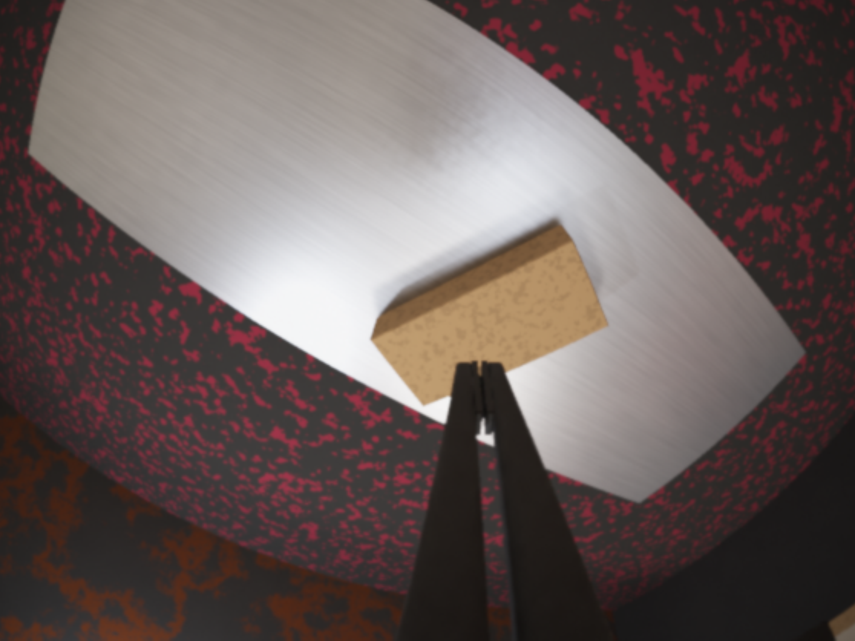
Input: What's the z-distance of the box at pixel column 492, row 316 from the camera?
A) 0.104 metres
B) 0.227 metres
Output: B) 0.227 metres
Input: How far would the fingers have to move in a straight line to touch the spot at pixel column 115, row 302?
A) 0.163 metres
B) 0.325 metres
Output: B) 0.325 metres
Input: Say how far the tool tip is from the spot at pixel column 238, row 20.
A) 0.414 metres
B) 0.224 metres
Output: B) 0.224 metres
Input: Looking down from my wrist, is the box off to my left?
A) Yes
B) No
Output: B) No
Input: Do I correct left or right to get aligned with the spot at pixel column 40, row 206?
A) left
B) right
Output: A) left
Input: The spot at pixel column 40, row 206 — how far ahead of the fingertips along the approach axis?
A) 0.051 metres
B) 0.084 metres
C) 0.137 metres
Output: C) 0.137 metres
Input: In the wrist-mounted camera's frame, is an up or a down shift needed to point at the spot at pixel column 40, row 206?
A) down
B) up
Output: B) up
